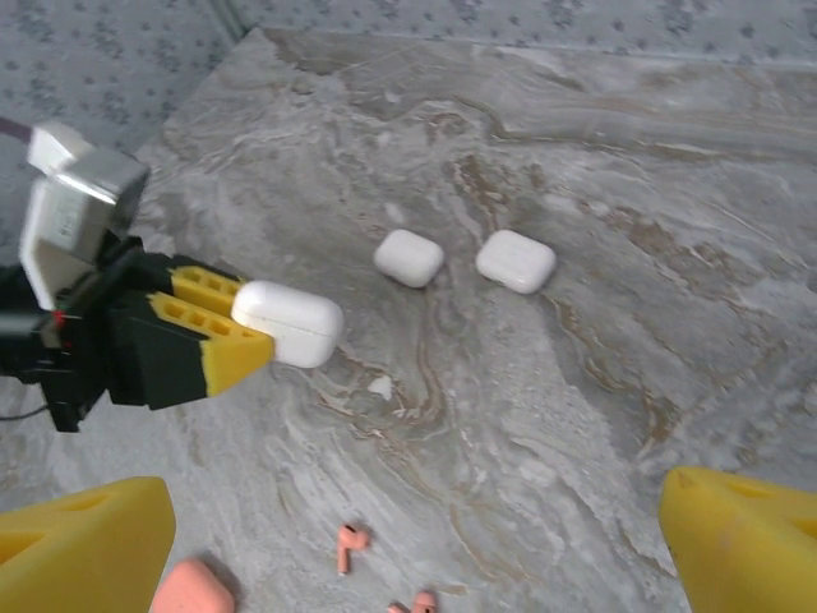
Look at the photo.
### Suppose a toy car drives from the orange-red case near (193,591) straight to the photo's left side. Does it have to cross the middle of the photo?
no

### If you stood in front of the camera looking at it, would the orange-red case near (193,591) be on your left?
no

